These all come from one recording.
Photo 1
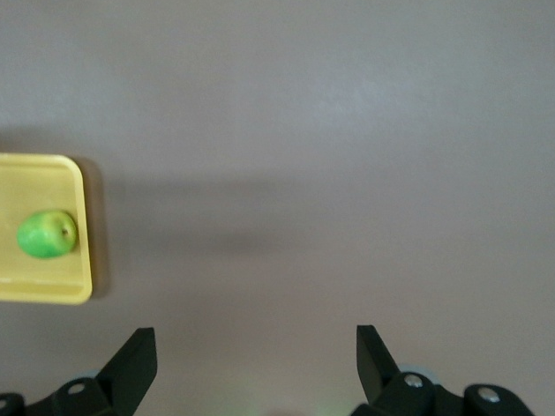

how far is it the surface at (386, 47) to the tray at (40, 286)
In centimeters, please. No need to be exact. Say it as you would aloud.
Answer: Seventy-three centimetres
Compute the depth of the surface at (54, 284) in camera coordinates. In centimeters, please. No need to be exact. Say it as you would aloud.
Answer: Sixty-three centimetres
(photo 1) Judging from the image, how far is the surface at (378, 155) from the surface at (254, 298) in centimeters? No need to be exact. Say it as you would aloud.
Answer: Thirty-three centimetres
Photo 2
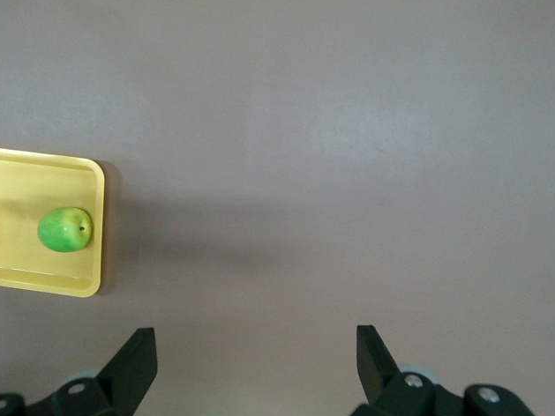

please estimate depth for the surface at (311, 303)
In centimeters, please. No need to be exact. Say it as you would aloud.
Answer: Sixty-five centimetres
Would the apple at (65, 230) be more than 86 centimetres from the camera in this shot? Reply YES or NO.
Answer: NO
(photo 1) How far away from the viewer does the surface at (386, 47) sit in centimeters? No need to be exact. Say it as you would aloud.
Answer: Fifty-two centimetres
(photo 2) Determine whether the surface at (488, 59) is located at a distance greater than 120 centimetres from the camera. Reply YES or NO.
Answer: NO
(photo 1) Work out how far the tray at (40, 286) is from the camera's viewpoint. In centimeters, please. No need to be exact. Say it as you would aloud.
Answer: Sixty-three centimetres
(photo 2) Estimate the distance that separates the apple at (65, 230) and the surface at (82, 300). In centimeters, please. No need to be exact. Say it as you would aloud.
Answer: Eighteen centimetres
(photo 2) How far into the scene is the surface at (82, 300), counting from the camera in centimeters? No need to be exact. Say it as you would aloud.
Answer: Sixty-eight centimetres
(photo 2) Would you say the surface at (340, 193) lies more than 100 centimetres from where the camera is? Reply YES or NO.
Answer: NO
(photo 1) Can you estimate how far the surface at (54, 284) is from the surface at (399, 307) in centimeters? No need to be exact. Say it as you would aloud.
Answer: Sixty-three centimetres
